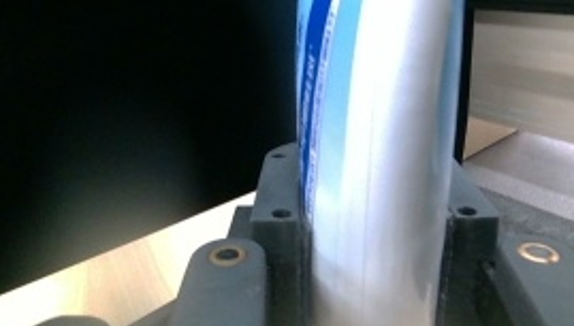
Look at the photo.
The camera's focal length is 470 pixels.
The estimated depth of the upright blue-and-white plastic tube at 378,111 from the camera is 0.062 meters.
From the camera's viewpoint, the farther of the spot at 250,252 and the spot at 146,286 is the spot at 146,286.
The spot at 118,126 is at a depth of 0.925 meters.
